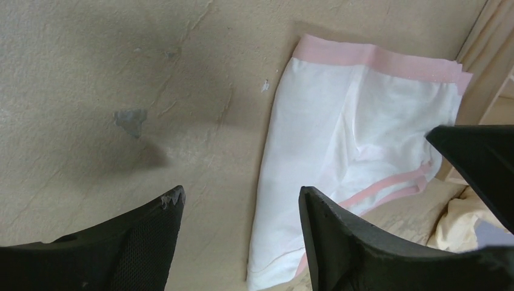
(1) Which way should a virtual pan shift the view, right or left, so that the fabric located at x=365, y=96 drifts toward the edge?
[A] right
[B] left
Solution: B
(2) Once the photo is flipped top to bottom, which side of the frame holds the fabric located at x=365, y=96, right or left?
[A] right
[B] left
Solution: A
